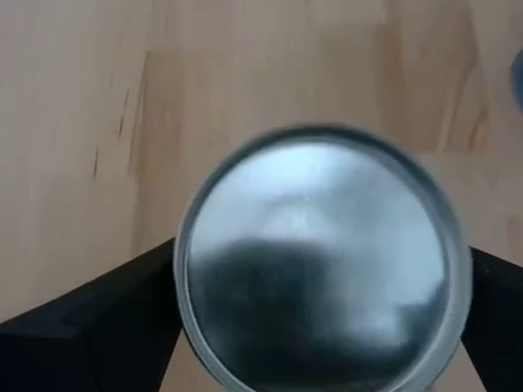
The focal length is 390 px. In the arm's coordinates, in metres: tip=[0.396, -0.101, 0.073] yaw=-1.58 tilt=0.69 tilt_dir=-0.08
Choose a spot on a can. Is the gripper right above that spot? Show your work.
Can: pixel (324, 258)
Where the gripper would land: (323, 260)
Gap right in the picture ≈ -0.004 m
Gap up in the picture ≈ -0.003 m
Picture right, in the arm's axes = (cos(yaw), sin(yaw)) = (cos(-1.58), sin(-1.58)) = (-0.009, -1.000)
Picture up, in the arm's axes = (-sin(yaw), cos(yaw)) = (1.000, -0.009)
Move = gap right × picture right + gap up × picture up = -0.004 × (-0.009, -1.000) + (-0.003) × (1.000, -0.009) = (-0.003, 0.004) m
Goal = tip + move = (0.396, -0.101) + (-0.003, 0.004) = (0.393, -0.097) m
Length of the move = √((-0.003)² + 0.004²) = 0.005 m
Lined up (within 0.02 m)? 0.005 < 0.02, so yes
